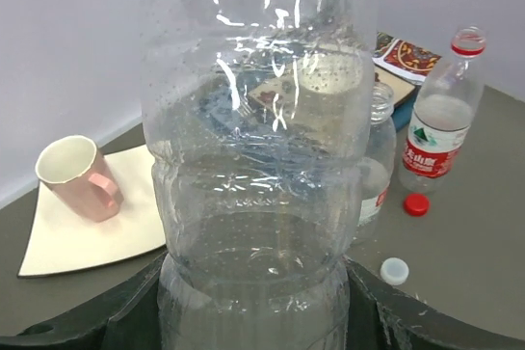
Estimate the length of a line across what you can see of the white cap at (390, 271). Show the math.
Physical span ≈ 3.4 cm
Endpoints: (380, 271), (408, 271)
Span in pixels = 408 - 380 = 28 px
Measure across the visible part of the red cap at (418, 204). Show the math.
Physical span ≈ 3.3 cm
Endpoints: (404, 204), (429, 204)
Span in pixels = 429 - 404 = 25 px
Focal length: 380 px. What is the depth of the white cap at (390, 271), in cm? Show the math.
Distance from the camera = focal length × physical span / span in pixels = 380 × 3.4 / 28 = 46.1 cm
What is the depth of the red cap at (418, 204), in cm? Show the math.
Distance from the camera = focal length × physical span / span in pixels = 380 × 3.3 / 25 = 50.2 cm
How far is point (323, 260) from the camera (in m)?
0.110
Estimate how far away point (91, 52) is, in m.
0.600
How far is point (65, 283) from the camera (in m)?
0.519
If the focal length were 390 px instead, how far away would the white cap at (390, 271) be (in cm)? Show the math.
Distance from the camera = focal length × physical span / span in pixels = 390 × 3.4 / 28 = 47.4 cm
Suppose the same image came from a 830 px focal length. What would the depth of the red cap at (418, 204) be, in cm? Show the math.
Distance from the camera = focal length × physical span / span in pixels = 830 × 3.3 / 25 = 109.6 cm
